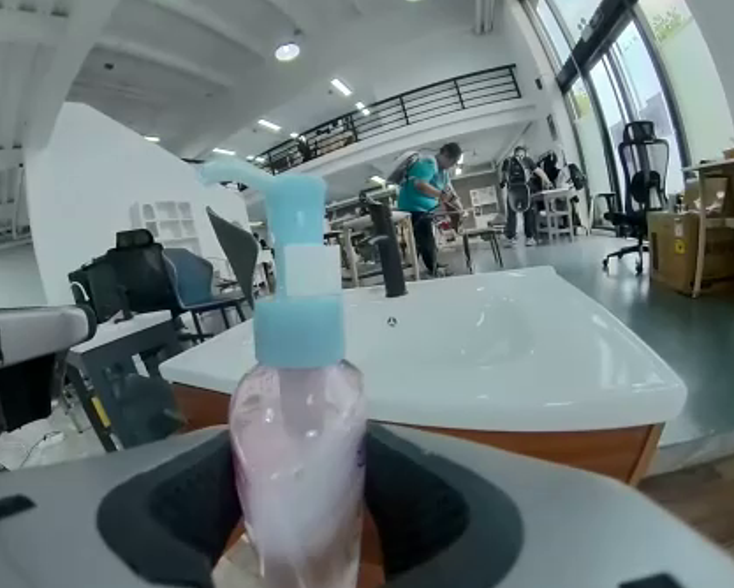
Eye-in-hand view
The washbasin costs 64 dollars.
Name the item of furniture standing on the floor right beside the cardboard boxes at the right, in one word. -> Chair
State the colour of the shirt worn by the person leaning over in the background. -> Teal blue
I want the one farther from the camera, the spot at (x=236, y=62) or the spot at (x=409, y=377). -> the spot at (x=236, y=62)
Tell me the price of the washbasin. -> 64 dollars
How far off is the sink located at (x=520, y=338) from whoever took this picture? -> 28.2 cm
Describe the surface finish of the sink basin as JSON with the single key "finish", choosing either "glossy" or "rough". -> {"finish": "glossy"}
